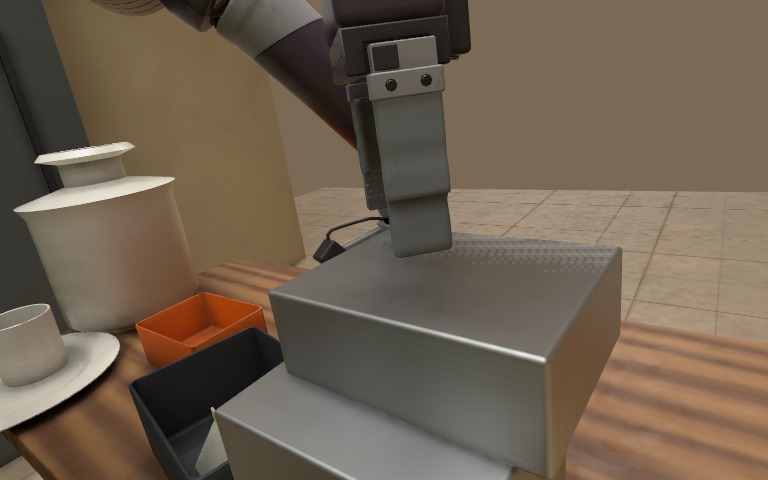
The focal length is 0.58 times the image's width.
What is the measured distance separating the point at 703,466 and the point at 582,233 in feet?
9.622

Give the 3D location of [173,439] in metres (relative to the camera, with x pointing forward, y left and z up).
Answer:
(0.515, 0.240, -0.227)

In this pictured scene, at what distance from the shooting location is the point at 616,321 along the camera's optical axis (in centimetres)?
26.7

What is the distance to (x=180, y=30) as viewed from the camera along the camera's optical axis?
2530 millimetres

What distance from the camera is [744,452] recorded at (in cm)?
39.9

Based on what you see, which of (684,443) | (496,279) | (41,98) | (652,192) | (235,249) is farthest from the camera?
(652,192)

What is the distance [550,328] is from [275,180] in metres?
3.103

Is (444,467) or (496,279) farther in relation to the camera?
(496,279)

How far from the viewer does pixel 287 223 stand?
3.265 metres

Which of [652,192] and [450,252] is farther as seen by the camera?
[652,192]

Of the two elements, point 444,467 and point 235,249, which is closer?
point 444,467

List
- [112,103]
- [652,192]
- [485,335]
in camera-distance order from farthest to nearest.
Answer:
[652,192] → [112,103] → [485,335]

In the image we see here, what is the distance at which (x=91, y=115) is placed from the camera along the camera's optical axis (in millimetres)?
2209

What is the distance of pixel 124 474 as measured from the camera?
1.572ft

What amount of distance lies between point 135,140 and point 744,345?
103.00 inches

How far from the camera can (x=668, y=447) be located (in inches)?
16.35

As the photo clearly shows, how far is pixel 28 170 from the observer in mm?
1661

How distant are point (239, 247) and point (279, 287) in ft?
9.243

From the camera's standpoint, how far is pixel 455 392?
8.05 inches

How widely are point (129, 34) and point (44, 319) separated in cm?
216.6

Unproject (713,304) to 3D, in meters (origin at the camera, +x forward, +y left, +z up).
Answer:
(2.035, -1.482, -0.290)

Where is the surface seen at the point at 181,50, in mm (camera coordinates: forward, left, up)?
(2543, 1139, 1066)

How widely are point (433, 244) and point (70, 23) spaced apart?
2.613 metres
